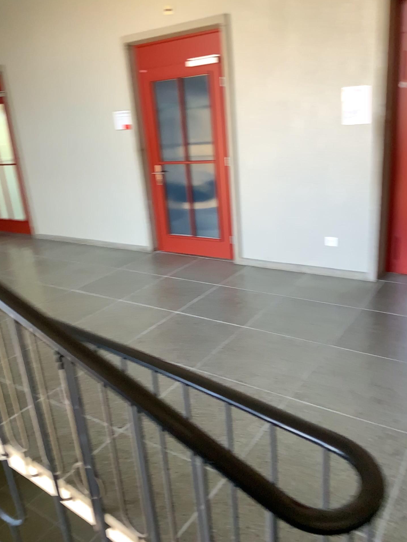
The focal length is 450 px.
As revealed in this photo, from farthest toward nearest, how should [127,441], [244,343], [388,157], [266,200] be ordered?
1. [266,200]
2. [388,157]
3. [244,343]
4. [127,441]

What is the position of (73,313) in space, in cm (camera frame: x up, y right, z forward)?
(-38, -116, 406)

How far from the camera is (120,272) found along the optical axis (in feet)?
16.3

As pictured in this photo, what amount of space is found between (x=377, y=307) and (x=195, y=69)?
297 centimetres

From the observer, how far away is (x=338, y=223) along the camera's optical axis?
4.27m

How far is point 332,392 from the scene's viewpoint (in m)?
2.64

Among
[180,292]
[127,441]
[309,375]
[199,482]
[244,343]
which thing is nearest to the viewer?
[199,482]

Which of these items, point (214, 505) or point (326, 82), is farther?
point (326, 82)

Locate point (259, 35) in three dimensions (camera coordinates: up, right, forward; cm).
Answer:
(216, 52, 413)

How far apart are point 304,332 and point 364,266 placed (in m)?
1.23

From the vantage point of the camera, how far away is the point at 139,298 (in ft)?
13.9

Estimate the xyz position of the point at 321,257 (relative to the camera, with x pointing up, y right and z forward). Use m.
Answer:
(0.13, 1.17, 4.48)

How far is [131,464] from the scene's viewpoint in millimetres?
2148

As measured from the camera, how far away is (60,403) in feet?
8.48

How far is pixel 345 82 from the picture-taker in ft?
12.6

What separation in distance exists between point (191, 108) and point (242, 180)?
1.03 meters

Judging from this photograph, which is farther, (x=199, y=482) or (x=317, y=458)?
(x=317, y=458)

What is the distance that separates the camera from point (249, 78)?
4.31m

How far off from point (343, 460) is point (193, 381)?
886 millimetres

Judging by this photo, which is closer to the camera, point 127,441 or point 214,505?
point 214,505

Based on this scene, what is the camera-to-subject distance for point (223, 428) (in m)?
2.41

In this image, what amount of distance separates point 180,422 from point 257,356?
7.69ft

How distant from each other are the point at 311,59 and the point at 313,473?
11.1 ft
